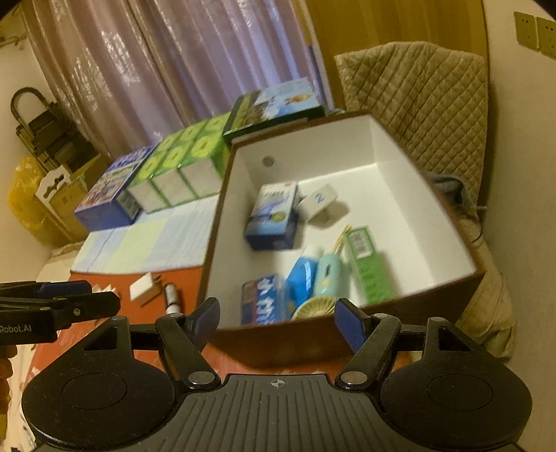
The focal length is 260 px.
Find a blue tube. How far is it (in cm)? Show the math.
Location: (302, 275)
Edge pixels: (294, 305), (308, 246)
Apparent size = √((308 − 294)² + (305 − 246)²) = 61 px
Actual size ≈ 7.9 cm
Distance = focal length × actual size / apparent size = 260 × 7.9 / 61 = 33.7 cm
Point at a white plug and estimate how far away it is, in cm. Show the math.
Location: (318, 200)
Edge pixels: (300, 214), (333, 188)
Apparent size = √((333 − 300)² + (214 − 188)²) = 42 px
Actual size ≈ 6.3 cm
Distance = focal length × actual size / apparent size = 260 × 6.3 / 42 = 39.0 cm
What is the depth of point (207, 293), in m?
0.237
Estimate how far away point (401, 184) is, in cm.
33.0
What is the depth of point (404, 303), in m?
0.169
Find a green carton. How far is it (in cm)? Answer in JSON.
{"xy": [370, 266], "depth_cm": 25.9}
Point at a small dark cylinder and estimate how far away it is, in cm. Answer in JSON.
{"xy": [173, 296], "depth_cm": 37.3}
